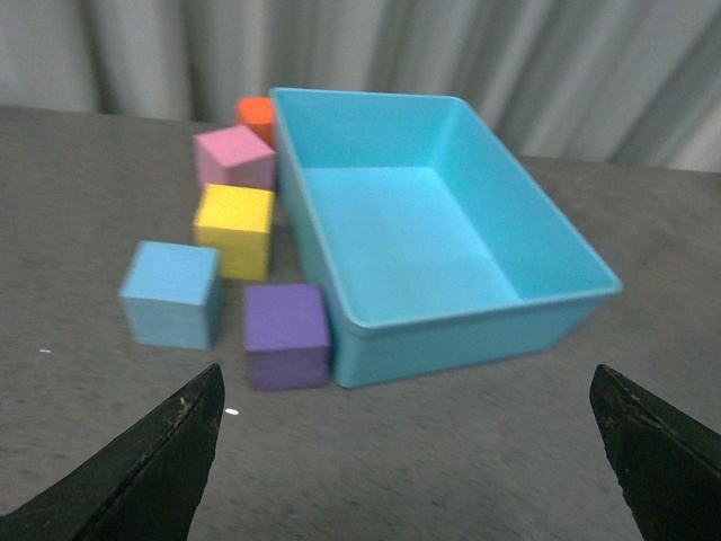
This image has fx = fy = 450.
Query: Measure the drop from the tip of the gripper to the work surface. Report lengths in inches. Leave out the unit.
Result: 9.4
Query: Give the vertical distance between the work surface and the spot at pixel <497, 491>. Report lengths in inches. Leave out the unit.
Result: 0.0
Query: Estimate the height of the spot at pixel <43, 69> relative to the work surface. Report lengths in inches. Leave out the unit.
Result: 2.0
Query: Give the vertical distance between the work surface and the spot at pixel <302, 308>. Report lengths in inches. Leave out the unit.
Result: 2.4
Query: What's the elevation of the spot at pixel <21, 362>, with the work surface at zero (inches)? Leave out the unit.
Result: 0.0
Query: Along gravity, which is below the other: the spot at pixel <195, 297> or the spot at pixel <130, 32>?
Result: spot at pixel <195, 297>
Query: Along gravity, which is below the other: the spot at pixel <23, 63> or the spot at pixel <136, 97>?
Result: spot at pixel <136, 97>
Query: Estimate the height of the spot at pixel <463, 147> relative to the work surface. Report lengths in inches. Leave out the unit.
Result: 2.5
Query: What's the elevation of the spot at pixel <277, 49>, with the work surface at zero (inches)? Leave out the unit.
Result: 3.6
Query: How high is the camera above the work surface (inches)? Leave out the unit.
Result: 12.7
